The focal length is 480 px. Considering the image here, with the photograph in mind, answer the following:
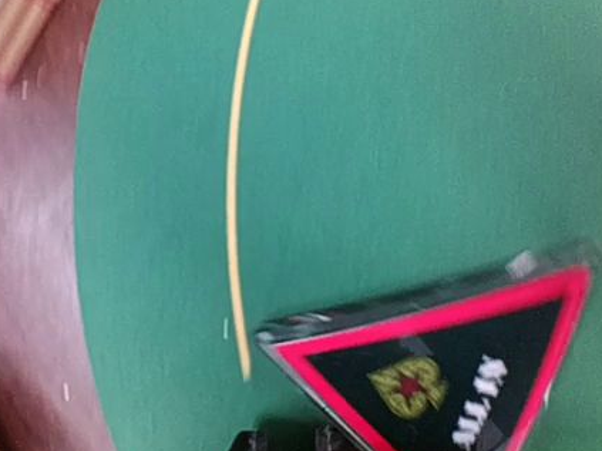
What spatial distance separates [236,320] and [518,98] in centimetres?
7.3

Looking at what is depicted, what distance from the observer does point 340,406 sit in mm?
91

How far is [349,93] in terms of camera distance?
92 millimetres

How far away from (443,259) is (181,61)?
6.7cm

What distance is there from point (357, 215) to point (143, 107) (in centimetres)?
4.9

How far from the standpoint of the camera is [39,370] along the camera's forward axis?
10.2 centimetres

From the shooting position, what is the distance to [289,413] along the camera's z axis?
0.317 feet

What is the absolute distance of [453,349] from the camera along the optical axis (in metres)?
0.088

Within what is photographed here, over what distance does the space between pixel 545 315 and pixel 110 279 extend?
9.0cm

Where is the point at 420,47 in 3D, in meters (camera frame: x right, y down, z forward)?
(0.024, -0.035, 0.091)

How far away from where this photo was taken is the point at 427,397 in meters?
0.089

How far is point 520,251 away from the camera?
0.300ft

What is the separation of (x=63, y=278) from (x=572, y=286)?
11.0 cm

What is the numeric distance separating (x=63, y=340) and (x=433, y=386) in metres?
0.082

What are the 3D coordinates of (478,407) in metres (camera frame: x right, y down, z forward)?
(0.036, 0.037, 0.089)

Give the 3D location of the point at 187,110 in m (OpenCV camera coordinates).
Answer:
(-0.023, -0.023, 0.095)

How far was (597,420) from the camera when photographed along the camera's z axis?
0.092m

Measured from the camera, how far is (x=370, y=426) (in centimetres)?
9.1
